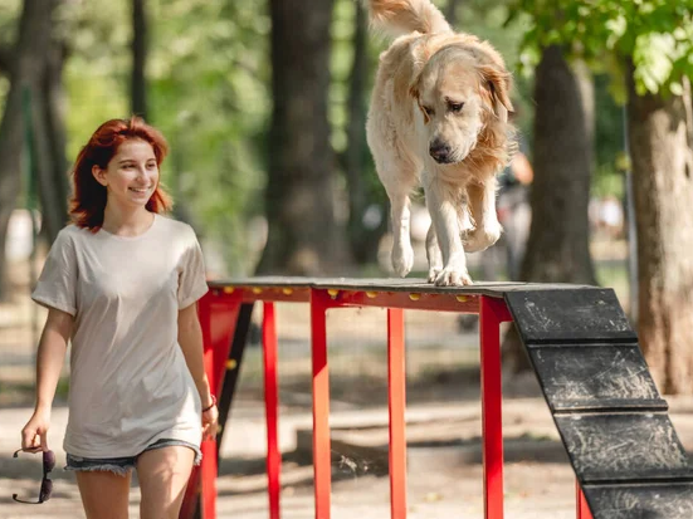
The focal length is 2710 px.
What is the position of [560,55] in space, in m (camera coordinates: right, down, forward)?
(2.18, -2.08, 27.65)

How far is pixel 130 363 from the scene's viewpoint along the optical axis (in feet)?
31.4

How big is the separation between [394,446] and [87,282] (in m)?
3.38

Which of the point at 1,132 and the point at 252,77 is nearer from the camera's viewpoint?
the point at 1,132

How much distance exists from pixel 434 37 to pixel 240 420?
13.8 m

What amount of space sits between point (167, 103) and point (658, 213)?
3171cm

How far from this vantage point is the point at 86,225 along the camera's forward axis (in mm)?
9864

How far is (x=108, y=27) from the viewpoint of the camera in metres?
61.6

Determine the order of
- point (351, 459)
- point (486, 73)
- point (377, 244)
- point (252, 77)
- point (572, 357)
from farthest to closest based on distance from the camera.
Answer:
point (252, 77) > point (377, 244) > point (351, 459) > point (486, 73) > point (572, 357)

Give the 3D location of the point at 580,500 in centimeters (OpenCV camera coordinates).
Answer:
(87, 90, 1005)

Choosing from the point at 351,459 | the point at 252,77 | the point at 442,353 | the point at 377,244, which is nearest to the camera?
the point at 351,459

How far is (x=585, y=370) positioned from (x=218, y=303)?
23.5 feet

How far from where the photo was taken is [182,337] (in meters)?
10.2

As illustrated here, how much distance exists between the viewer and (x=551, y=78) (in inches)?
1102

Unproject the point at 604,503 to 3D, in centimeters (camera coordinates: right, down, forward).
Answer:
(74, 70, 779)

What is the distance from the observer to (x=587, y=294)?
9.07m

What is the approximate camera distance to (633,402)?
8348 millimetres

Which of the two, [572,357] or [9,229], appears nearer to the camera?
[572,357]

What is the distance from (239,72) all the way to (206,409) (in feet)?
203

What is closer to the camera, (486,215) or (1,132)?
(486,215)

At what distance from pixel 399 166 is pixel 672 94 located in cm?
878

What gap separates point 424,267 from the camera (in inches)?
2286

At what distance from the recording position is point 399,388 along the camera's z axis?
1278 cm
